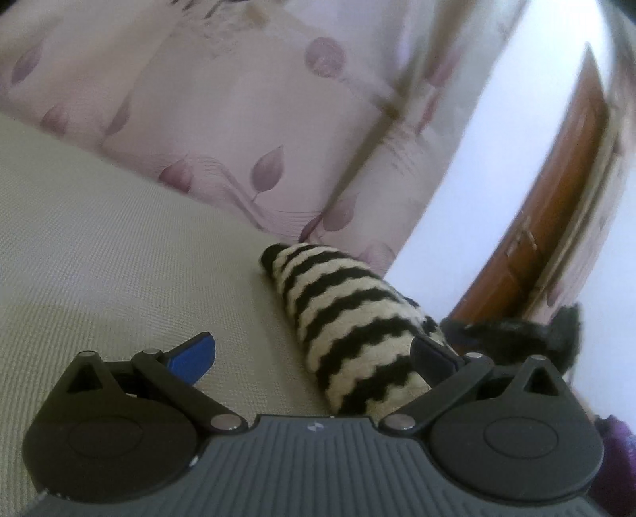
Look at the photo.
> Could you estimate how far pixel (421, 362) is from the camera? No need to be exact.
12cm
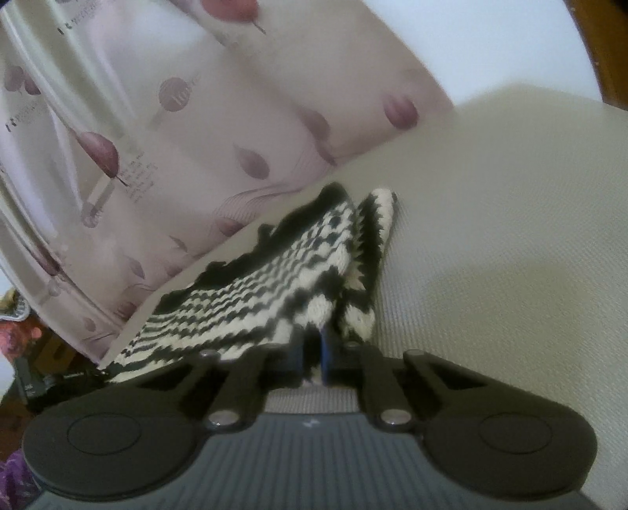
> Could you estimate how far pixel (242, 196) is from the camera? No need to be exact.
60cm
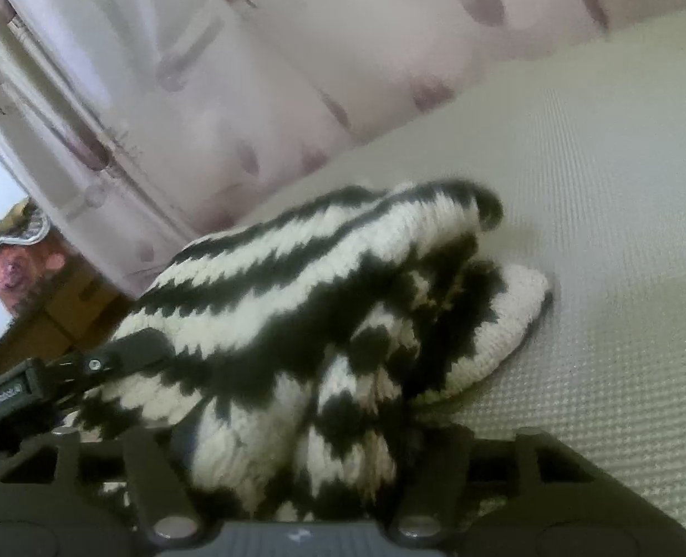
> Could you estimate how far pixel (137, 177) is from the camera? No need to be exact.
80cm
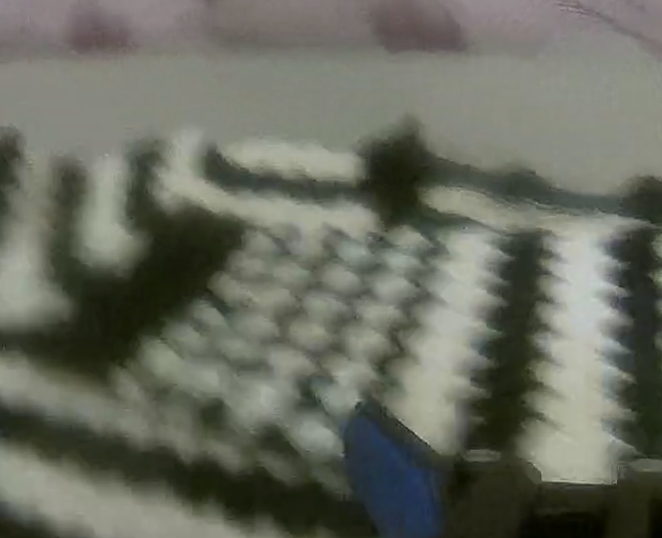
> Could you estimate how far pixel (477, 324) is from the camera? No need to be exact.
25cm
